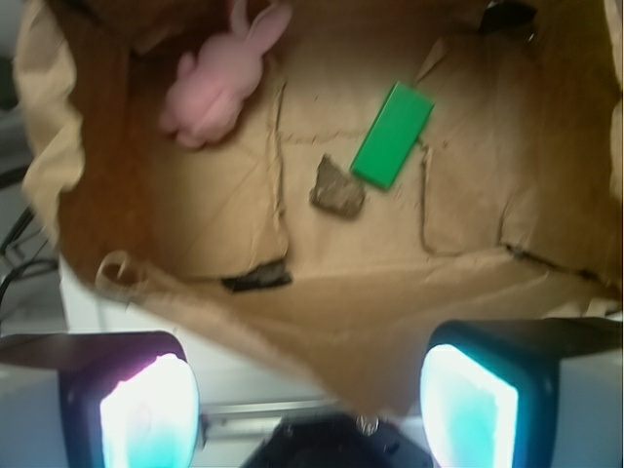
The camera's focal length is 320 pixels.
Give the depth of the flat bright green rectangular block located at (x=392, y=134) relative to the camera. (Unit: mm)

206mm

What's the depth of the surface at (x=572, y=235) in this frame? (Unit: mm)

176mm

Check: the surface at (x=405, y=141) nearer than 100mm to camera? Reply YES or NO.

NO

Estimate the camera's range to the pink soft toy rabbit located at (x=217, y=78). (Unit: mm)

182mm

How far away from the viewer does the surface at (x=598, y=130) sit? (Unit: mm)

148mm

how much deeper in the frame is the surface at (x=470, y=146) than the surface at (x=202, y=72)
(Unit: mm)

35mm

Less than 140mm from the camera: is that where the surface at (x=537, y=222) is? Reply YES or NO.

NO

